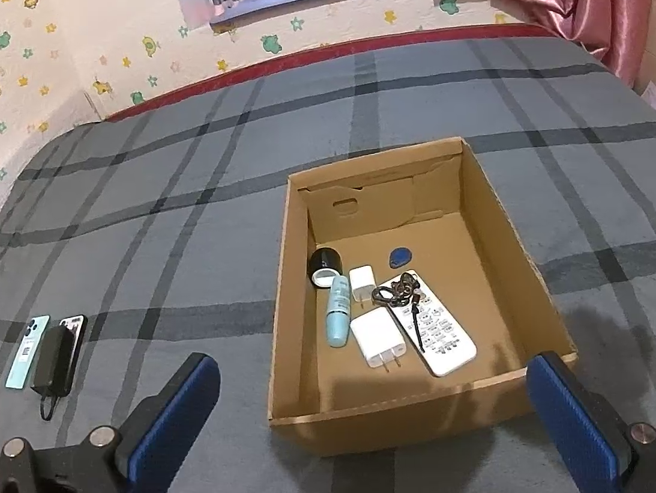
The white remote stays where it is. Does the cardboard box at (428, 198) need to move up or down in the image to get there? Down.
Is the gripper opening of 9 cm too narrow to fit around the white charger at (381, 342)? Nope.
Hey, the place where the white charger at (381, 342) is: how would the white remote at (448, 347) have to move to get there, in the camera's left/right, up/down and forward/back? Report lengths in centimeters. Left 6.3 cm / up 0.2 cm / forward 1.9 cm.
